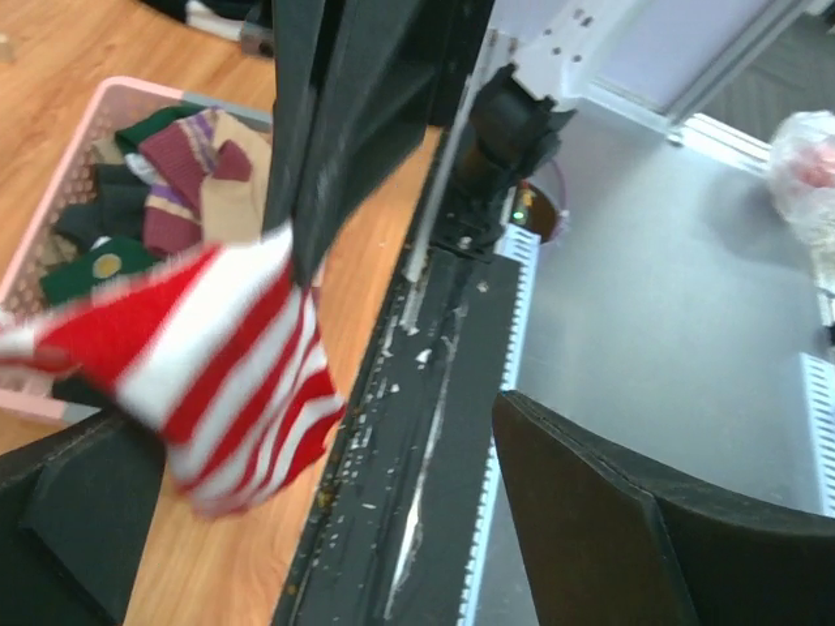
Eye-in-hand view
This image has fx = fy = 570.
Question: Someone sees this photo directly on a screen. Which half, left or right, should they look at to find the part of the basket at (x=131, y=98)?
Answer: left

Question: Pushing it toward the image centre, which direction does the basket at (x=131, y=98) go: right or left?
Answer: right

